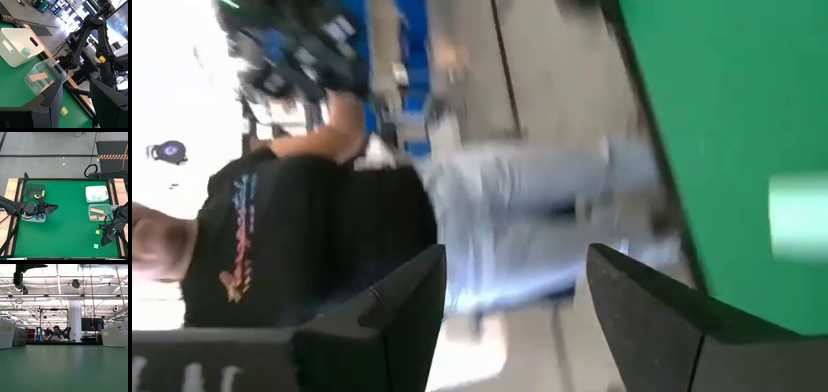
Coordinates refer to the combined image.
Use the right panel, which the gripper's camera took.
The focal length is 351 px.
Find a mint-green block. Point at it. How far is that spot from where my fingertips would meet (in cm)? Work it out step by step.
Where the fingertips would meet: pixel (515, 256), depth ≈ 10.9 cm
Mint-green block: pixel (796, 217), depth ≈ 18.9 cm
Ahead = object depth − fingertip depth = 18.9 − 10.9 = 8.0 cm
Right of the fingertips ≈ 16.2 cm
Down from the fingertips ≈ -0.7 cm
Distance = √(ahead² + right² + down²) = √(8.0² + 16.2² + (-0.7)²) = 18.1 cm
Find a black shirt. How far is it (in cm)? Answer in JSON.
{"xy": [285, 251], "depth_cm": 54.1}
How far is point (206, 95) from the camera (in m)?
2.588
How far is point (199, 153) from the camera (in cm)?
252.0
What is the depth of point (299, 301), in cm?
53.3
